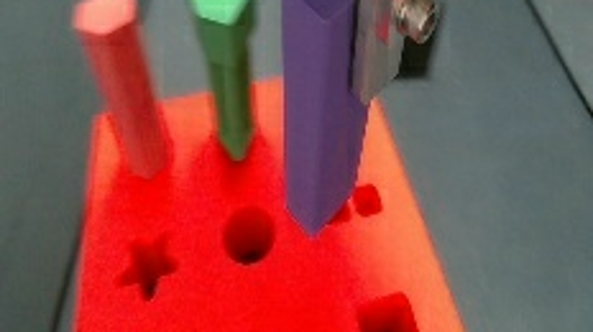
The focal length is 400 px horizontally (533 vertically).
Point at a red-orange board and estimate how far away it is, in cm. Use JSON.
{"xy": [200, 294], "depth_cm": 25.2}
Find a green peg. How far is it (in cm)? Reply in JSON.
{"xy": [223, 11], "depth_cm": 23.4}
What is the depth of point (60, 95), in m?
0.345
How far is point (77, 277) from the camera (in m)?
0.302
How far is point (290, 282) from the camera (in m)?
0.260
